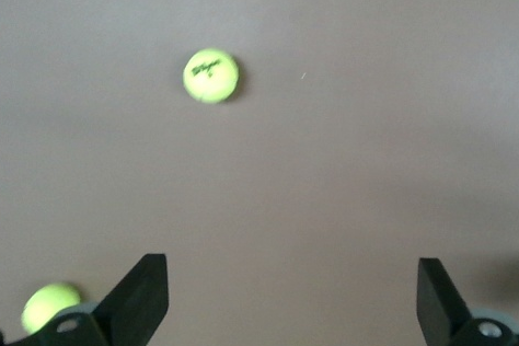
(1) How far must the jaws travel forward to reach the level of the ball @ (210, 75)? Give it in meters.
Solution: Approx. 0.383 m
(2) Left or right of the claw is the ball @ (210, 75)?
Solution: Left
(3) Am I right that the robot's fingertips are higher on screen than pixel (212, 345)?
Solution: Yes
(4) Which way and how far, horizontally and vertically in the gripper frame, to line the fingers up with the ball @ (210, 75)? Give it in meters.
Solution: Left: 0.129 m / up: 0.087 m
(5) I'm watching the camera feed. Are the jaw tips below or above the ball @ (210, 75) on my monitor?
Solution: Below
